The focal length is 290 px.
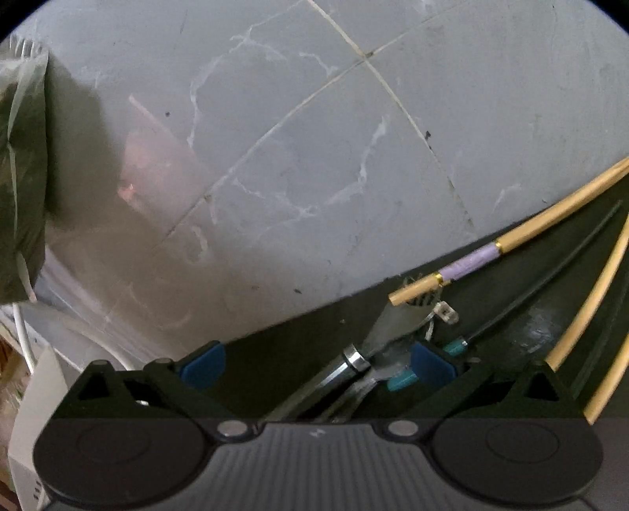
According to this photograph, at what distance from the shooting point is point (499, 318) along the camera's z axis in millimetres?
137

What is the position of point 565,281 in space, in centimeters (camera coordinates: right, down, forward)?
(13.2, 0.5, 11.6)

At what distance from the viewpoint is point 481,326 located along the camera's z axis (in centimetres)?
14.2

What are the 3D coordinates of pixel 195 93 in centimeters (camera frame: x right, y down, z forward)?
(-7.3, -10.6, 14.1)

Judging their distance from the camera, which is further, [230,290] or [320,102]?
[230,290]

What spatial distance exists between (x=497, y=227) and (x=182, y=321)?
0.335 meters

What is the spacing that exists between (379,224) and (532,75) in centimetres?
13.8

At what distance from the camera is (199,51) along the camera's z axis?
0.121m

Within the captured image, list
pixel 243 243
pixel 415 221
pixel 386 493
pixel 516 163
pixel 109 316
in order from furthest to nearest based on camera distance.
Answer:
1. pixel 109 316
2. pixel 243 243
3. pixel 415 221
4. pixel 516 163
5. pixel 386 493

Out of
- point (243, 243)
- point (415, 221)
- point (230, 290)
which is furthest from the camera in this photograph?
point (230, 290)

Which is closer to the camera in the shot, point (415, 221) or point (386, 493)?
point (386, 493)

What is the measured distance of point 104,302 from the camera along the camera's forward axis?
13.57 inches

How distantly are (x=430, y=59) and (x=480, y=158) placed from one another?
0.063 metres

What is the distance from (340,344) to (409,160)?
0.135 m

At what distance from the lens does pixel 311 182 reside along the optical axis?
17.5cm

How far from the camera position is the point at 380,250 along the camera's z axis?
0.202 meters

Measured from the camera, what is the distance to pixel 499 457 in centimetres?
4.1

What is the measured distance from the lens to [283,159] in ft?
0.547

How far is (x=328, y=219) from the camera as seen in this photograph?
19.2 centimetres

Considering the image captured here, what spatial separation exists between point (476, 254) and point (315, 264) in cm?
11.6

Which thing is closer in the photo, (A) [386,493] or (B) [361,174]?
(A) [386,493]

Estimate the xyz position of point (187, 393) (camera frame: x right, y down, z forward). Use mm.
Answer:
(-37, 34, 73)

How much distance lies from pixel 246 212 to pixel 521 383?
18.7 cm
